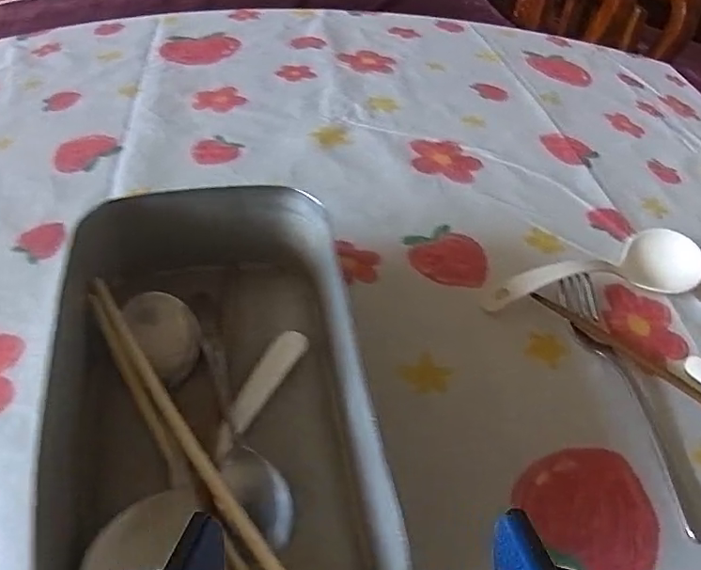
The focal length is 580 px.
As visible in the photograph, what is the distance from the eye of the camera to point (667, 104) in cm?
59.4

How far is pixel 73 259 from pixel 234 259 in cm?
9.2

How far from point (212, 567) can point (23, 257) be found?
0.28 meters

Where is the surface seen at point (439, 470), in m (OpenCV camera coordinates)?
(0.040, 0.082, 0.245)

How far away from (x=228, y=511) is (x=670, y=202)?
0.42 metres

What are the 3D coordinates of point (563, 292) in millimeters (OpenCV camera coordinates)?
(127, 2, 332)

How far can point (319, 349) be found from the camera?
283mm

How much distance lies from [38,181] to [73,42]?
0.27 meters

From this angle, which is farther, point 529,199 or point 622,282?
point 529,199

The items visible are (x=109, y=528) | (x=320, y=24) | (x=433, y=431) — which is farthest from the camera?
(x=320, y=24)

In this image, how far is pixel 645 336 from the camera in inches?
12.63

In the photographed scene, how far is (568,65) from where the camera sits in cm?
61.1

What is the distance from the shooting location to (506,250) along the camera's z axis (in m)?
0.35

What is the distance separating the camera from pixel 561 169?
436 mm

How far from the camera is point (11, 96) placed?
0.45 m

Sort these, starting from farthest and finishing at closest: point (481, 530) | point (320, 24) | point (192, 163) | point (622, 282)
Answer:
point (320, 24)
point (192, 163)
point (622, 282)
point (481, 530)

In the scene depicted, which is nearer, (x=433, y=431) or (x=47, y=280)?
(x=433, y=431)

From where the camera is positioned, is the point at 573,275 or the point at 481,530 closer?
the point at 481,530

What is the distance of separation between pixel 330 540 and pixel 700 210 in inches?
16.59

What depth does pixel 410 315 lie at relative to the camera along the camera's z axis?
12.12 inches

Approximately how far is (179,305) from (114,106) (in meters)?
0.26

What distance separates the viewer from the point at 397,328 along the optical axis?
300 mm

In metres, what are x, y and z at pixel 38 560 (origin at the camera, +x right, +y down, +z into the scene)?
(-0.101, 0.083, 0.149)
